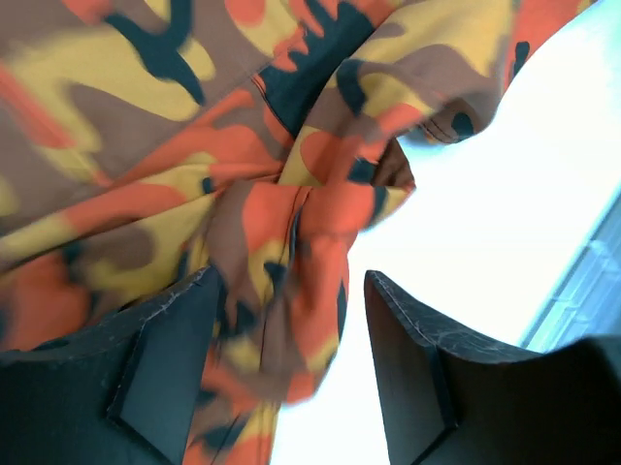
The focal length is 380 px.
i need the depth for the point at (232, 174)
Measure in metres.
The depth is 0.225 metres.
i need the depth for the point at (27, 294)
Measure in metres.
The depth is 0.171 metres.
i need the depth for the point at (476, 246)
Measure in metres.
The depth is 0.334 metres.
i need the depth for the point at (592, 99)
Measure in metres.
The depth is 0.375 metres.
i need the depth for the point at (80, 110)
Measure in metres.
The depth is 0.186 metres.
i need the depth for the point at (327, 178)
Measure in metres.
The depth is 0.218 metres.
